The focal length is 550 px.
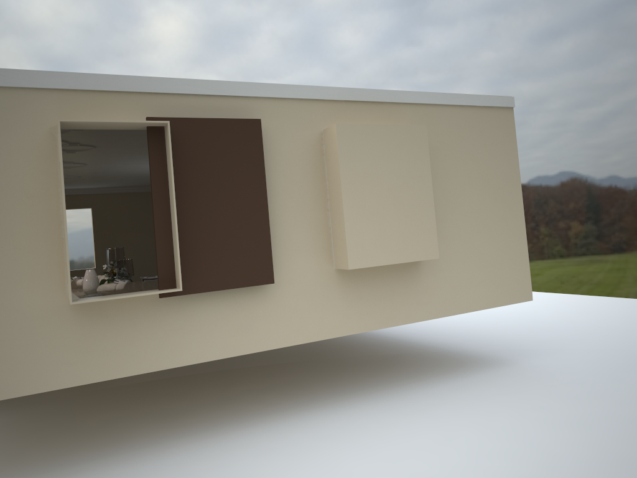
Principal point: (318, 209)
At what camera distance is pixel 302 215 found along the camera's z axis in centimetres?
519

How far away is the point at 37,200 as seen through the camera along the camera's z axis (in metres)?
4.20

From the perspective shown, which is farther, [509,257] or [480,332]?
[480,332]

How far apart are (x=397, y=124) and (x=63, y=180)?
10.7 ft

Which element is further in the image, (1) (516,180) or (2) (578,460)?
(1) (516,180)

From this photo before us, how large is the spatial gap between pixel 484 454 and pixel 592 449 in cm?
76

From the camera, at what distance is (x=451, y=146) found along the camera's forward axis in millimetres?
6079

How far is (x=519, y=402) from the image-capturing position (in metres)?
5.11

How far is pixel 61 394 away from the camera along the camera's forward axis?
6.86 metres

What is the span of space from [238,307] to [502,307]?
23.6 feet

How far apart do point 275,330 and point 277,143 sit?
1714mm

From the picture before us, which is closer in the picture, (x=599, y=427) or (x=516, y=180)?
(x=599, y=427)

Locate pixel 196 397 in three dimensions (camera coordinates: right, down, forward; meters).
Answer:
(-1.37, 2.12, 6.20)

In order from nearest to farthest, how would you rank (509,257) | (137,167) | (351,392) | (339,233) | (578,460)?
(578,460), (339,233), (351,392), (509,257), (137,167)

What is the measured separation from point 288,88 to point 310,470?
328cm

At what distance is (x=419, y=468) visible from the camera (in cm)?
390

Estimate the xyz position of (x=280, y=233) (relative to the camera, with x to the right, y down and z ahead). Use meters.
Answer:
(-0.35, 0.22, 5.08)

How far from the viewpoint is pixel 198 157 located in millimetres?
4656

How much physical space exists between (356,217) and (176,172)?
65.8 inches

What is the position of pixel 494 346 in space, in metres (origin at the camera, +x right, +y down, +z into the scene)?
(2.37, 1.84, 7.41)

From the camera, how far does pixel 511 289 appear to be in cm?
632

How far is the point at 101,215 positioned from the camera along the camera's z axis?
12.3 m

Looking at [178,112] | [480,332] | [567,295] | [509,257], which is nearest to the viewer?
[178,112]
